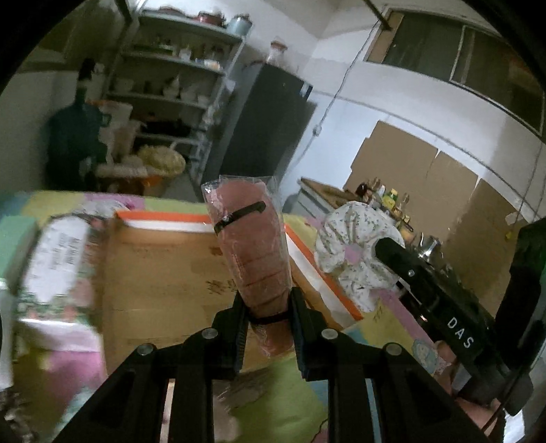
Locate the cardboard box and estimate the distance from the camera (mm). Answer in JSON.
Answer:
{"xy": [162, 273], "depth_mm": 216}

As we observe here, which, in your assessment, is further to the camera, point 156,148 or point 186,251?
point 156,148

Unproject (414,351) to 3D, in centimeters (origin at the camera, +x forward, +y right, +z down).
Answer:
(26.0, 25.2, 22.2)

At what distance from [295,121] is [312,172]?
0.525 m

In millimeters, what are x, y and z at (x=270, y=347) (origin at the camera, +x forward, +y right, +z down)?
(100, -1, 67)

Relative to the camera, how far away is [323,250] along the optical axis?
15.7cm

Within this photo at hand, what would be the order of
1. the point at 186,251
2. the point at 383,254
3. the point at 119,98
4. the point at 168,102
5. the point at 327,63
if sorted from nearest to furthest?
the point at 383,254, the point at 186,251, the point at 119,98, the point at 168,102, the point at 327,63

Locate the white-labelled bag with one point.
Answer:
(54, 259)

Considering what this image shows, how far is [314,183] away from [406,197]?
631 millimetres

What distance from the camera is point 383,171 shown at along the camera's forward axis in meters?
1.345

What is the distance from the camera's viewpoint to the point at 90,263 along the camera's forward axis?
4.92 inches

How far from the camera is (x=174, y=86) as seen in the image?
134.8cm

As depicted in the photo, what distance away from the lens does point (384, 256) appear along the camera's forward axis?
15.6 cm

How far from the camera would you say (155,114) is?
1560 mm

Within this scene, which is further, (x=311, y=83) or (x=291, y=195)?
(x=311, y=83)

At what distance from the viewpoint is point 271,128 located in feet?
5.969

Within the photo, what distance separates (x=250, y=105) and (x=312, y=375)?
183.3 cm

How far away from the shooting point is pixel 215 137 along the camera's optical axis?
1956mm

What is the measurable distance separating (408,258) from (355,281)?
48mm

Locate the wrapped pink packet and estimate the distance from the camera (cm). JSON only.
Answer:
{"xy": [252, 252], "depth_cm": 9.5}
